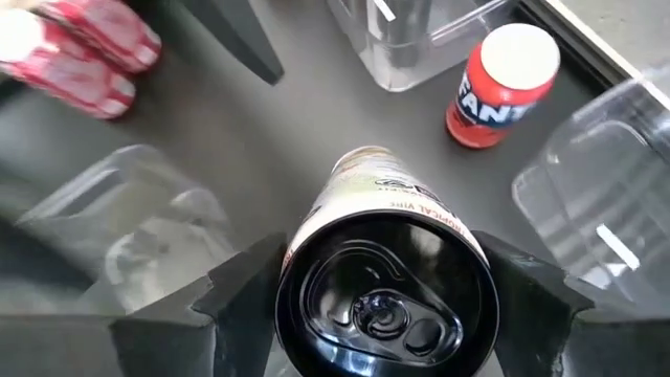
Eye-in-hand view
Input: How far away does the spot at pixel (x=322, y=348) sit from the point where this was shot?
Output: around 3.4 inches
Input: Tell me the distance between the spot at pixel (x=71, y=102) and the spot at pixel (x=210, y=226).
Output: around 8.3 inches
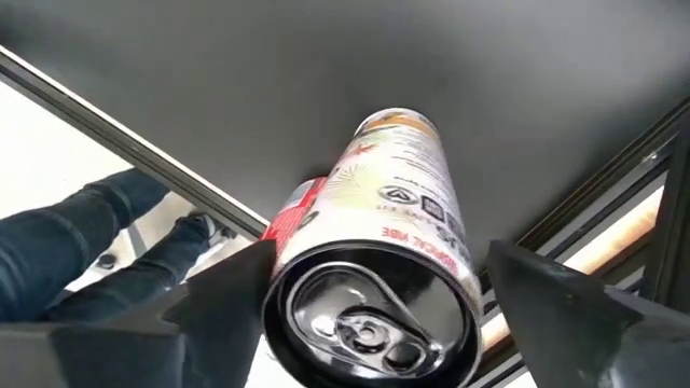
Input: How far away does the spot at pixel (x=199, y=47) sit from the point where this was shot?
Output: around 8.5 inches
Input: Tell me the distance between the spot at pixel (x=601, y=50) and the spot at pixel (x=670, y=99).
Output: around 1.9 inches
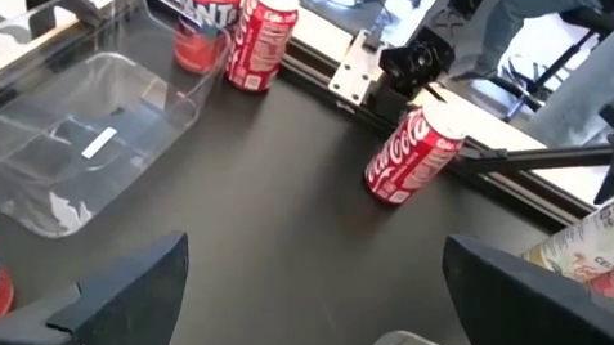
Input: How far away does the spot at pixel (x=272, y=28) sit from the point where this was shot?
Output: around 18.3 inches
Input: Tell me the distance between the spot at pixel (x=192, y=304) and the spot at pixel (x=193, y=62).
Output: around 11.8 inches
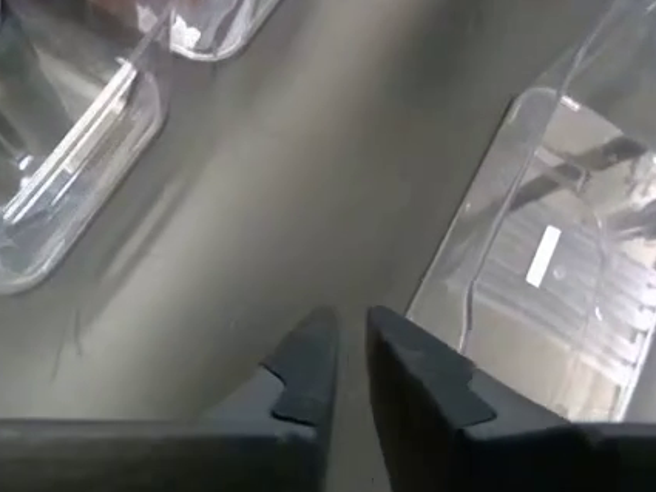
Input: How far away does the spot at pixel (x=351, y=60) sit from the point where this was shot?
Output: around 12.4 inches
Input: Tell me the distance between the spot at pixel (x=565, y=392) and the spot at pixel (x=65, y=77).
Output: around 13.6 inches
